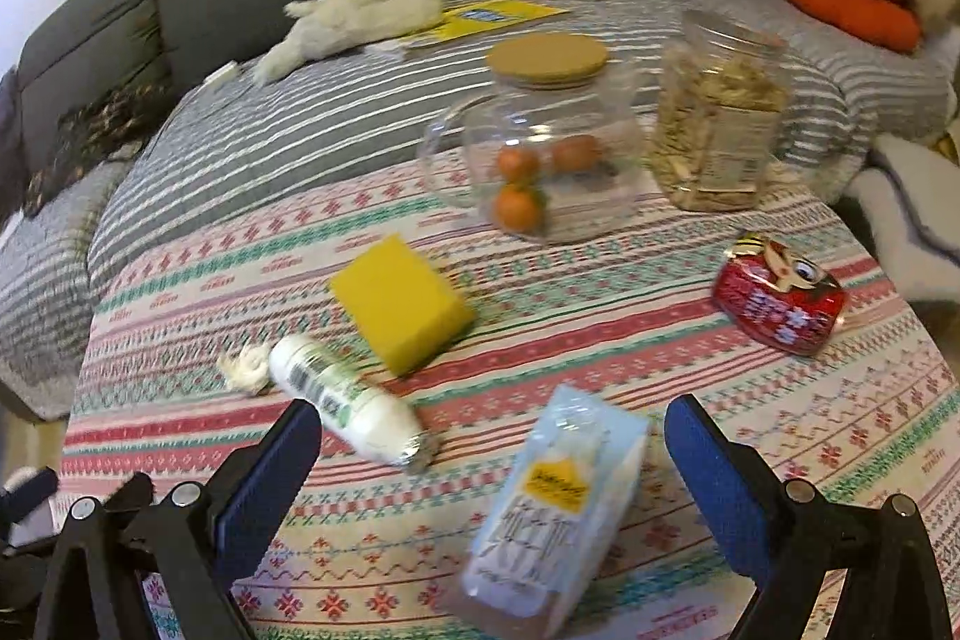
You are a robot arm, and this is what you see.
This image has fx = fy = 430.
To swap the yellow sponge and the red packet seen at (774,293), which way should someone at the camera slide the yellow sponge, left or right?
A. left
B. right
B
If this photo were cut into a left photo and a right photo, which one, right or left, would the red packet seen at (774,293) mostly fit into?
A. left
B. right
B
